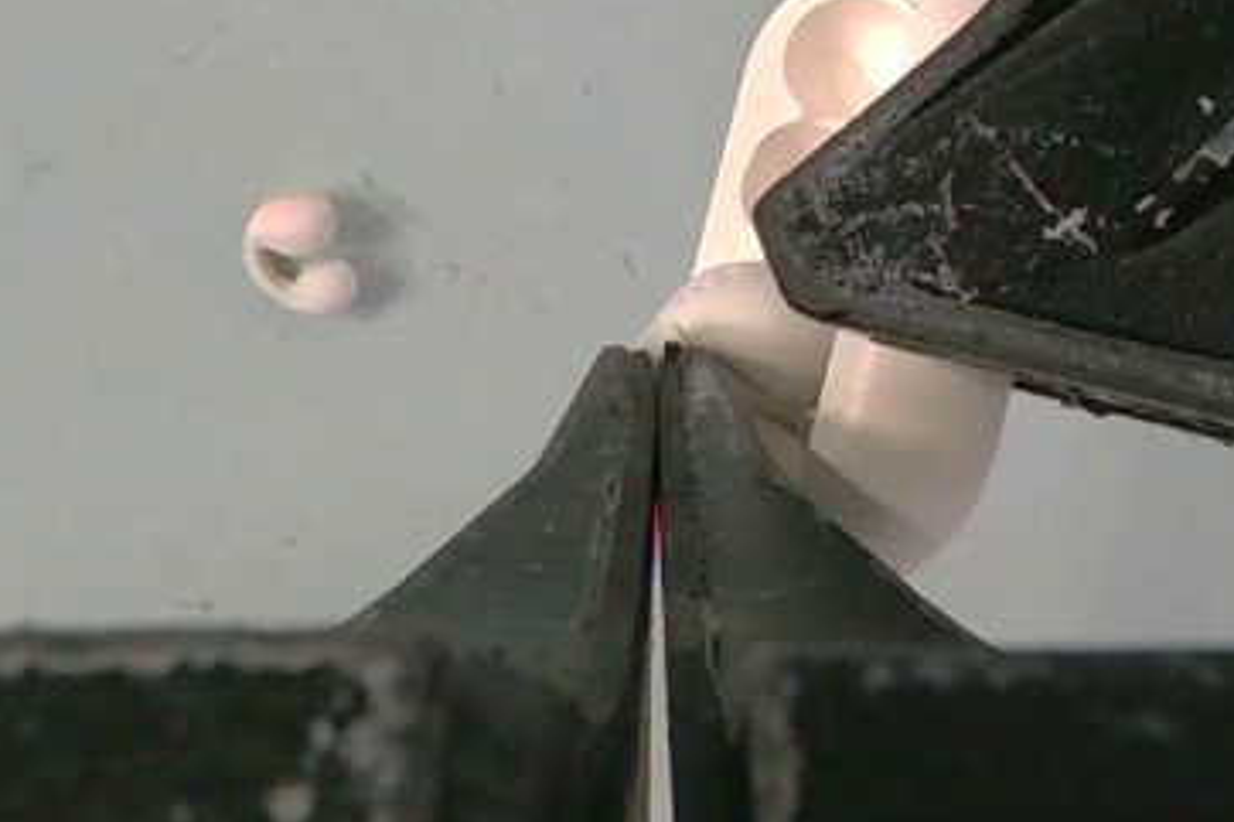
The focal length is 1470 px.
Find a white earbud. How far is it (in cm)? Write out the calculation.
Pixel: (305, 274)
Endpoints: (276, 196), (316, 316)
Size in pixels = sqrt((316 - 276)**2 + (316 - 196)**2) = 126 px
True size ~ 2.9 cm
Depth = focal length * true size / size in pixels = 1470 * 2.9 / 126 = 33.8 cm
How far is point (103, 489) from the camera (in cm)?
33.2
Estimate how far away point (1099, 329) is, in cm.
11.1
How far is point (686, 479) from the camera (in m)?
0.11
